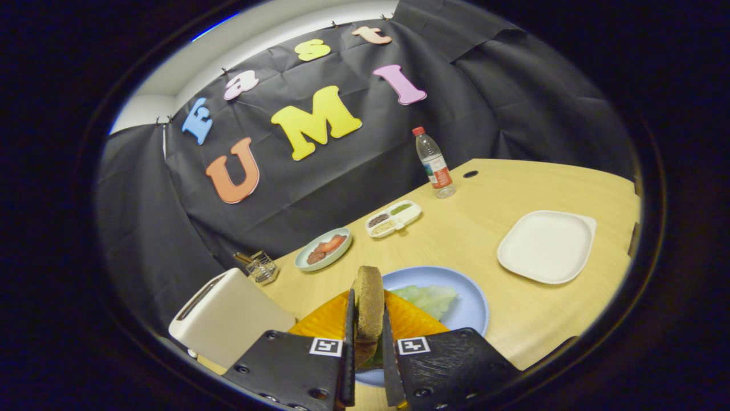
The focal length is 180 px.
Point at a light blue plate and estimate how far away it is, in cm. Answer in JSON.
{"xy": [467, 314], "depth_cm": 14.5}
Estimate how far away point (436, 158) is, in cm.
46.8
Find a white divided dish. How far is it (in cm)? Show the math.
Location: (412, 213)
Edges: (367, 231), (419, 206)
Apparent span = √((419 - 367)² + (231 - 206)²) = 58 px
Real span ≈ 16.7 cm
Depth = focal length · real span / apparent span = 180 · 16.7 / 58 = 51.8 cm
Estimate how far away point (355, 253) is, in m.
0.46
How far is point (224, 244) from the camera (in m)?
0.73
